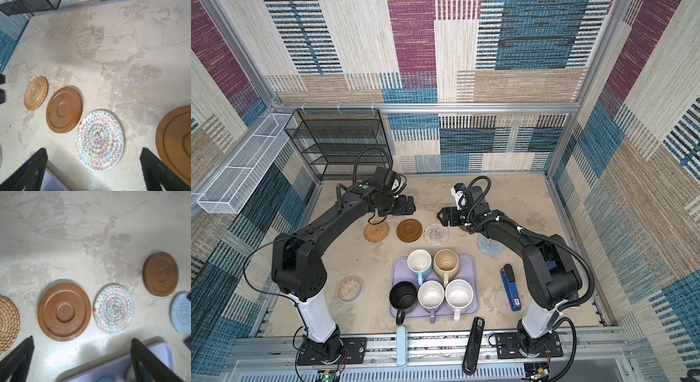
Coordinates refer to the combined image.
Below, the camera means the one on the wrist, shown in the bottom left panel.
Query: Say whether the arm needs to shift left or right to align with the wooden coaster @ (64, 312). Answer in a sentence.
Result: Relative to the end effector, the wooden coaster @ (64, 312) falls on the left.
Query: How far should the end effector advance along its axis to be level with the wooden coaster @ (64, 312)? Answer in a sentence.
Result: The forward distance from the fingertips along the gripper's pointing direction to the wooden coaster @ (64, 312) is 10.9 cm.
